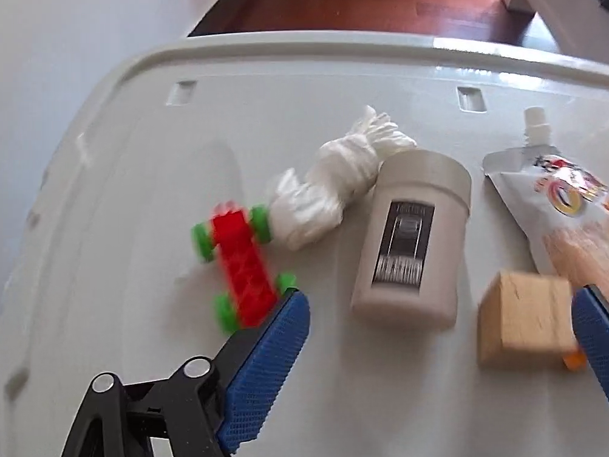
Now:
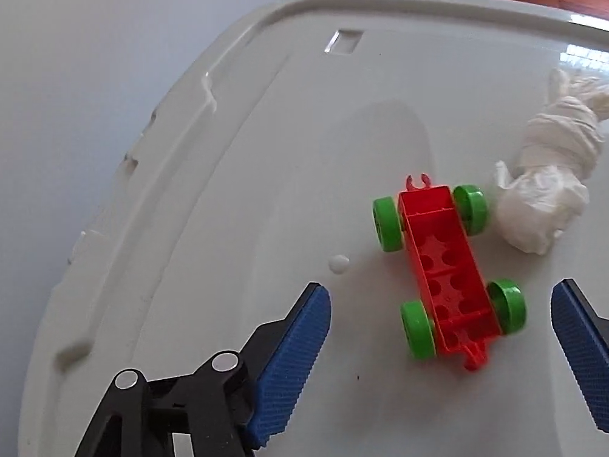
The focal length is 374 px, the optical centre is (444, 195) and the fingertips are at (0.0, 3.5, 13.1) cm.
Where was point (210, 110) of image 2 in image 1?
[85, 167]
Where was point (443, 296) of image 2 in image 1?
[246, 293]
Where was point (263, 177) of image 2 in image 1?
[126, 218]
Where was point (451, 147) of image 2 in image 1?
[255, 175]
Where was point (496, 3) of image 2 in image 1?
[319, 37]
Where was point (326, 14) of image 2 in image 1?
[171, 65]
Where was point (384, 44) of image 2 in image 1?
[214, 90]
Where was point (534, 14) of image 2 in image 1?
[349, 42]
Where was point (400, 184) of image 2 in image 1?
[213, 211]
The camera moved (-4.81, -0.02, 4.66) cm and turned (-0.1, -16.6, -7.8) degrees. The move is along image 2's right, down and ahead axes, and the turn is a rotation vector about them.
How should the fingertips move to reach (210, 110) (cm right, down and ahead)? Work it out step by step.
In image 1: (85, 167)
Lens distortion: too large to triangulate
Depth by eye ≈ 17.9 cm
Right of the camera ≈ -13.3 cm
Down from the camera ≈ -4.8 cm
From the fingertips = (right, down, depth) - fingertips = (-13.3, -4.8, 17.9) - (0.0, 3.5, 13.1) = (-13.3, -8.3, 4.8) cm
If I closed now, would that point be between the fingertips? no
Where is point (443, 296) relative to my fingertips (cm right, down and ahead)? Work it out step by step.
In image 1: (246, 293)
Lens distortion: too large to triangulate
Depth by eye ≈ 11.5 cm
Right of the camera = (x - centre x) × depth / focal length = (443 - 444) × 11.5 / 374 = 0.0 cm
Down from the camera = (y - centre y) × depth / focal length = (296 - 195) × 11.5 / 374 = 3.1 cm
From the fingertips = (right, down, depth) - fingertips = (0.0, 3.1, 11.5) - (0.0, 3.5, 13.1) = (0.0, -0.4, -1.6) cm
If I closed now, would that point be between the fingertips? yes
